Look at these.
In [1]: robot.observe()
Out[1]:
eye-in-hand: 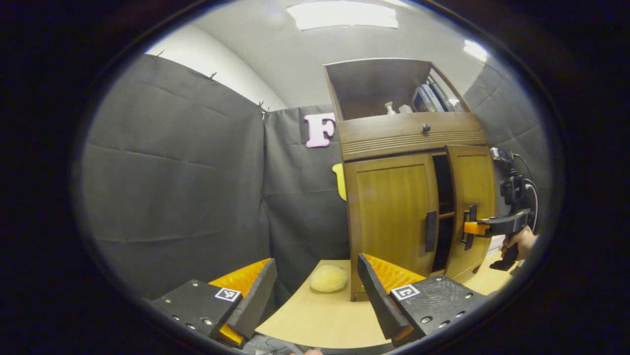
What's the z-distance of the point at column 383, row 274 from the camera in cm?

9 centimeters

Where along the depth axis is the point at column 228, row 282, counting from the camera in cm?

7 centimeters

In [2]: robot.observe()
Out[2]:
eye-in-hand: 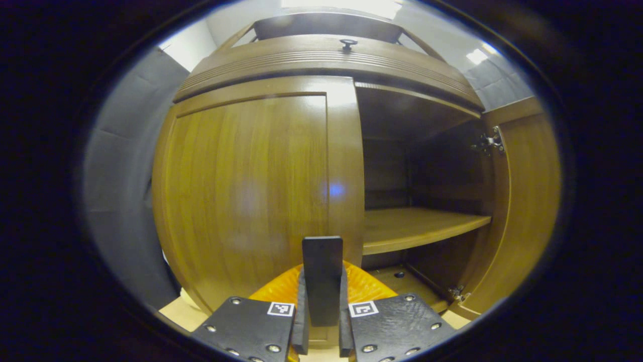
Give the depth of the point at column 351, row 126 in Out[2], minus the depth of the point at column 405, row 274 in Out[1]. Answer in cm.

7 centimeters

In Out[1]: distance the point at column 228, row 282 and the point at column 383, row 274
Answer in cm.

11 centimeters

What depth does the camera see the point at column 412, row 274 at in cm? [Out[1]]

7 centimeters

